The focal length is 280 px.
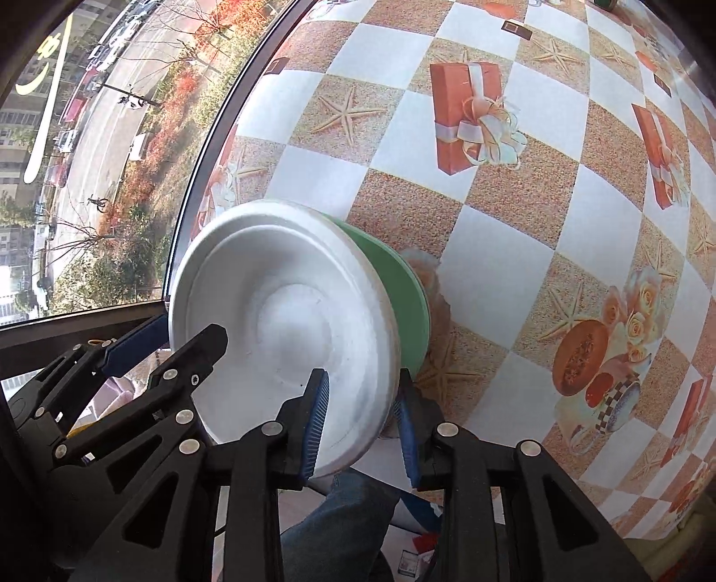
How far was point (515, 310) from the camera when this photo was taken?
6.25 inches

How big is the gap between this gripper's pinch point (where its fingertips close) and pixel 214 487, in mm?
86

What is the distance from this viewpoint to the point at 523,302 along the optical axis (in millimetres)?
157

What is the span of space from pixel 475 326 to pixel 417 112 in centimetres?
15.7

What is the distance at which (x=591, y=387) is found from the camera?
0.14 m

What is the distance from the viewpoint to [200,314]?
130 millimetres

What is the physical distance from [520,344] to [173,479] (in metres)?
0.19

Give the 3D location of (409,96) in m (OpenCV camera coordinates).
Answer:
(0.037, -0.157, 0.161)

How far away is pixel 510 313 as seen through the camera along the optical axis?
0.16 m

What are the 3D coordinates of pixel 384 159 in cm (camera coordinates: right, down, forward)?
(1.7, -10.2, 17.4)

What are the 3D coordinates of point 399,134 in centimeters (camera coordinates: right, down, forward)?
(2.8, -12.1, 16.8)

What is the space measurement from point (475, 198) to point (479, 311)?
0.07 m

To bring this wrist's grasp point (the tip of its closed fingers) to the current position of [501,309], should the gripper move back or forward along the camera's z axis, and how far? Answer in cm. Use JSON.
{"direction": "forward", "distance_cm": 3.2}

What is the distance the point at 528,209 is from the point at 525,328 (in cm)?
7.8

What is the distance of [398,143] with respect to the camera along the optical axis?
17.0 cm

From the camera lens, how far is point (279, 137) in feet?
0.64

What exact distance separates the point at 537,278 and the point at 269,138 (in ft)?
0.78

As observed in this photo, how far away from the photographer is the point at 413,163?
0.553ft

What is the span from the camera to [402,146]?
16.9cm

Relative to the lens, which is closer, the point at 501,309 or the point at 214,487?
the point at 214,487

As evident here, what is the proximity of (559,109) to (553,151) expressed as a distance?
1.70 inches
